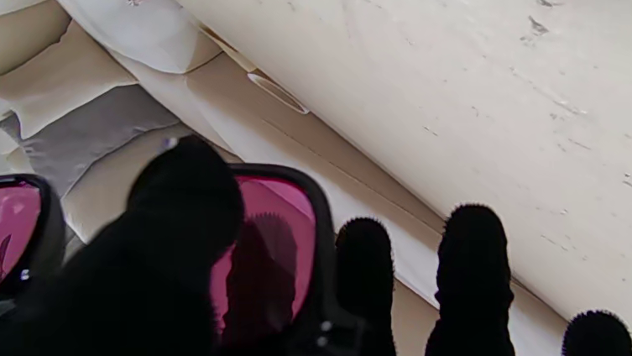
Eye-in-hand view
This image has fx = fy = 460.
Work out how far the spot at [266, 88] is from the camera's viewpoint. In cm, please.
Approximately 66.0 cm.
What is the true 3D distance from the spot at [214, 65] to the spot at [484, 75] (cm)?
Approximately 53.5 cm.
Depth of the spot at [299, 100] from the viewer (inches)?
Around 24.9 in.
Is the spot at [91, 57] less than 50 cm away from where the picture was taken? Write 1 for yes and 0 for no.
0
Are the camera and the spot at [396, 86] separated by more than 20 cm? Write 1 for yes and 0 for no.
1
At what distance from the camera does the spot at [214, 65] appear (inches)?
I'd estimate 28.3 in.
